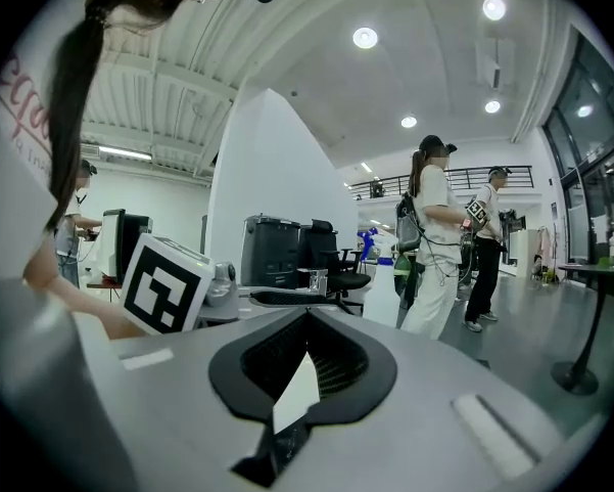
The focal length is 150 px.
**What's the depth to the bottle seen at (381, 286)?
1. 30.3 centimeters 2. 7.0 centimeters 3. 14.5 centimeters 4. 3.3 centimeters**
1

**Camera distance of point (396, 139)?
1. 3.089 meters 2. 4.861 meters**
2

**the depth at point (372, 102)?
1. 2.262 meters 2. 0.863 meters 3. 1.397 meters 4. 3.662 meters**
4

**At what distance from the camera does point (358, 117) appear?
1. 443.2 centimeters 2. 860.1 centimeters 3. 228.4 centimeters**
1

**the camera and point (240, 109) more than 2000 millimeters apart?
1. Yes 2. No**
2

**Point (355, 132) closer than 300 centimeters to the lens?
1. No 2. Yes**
1

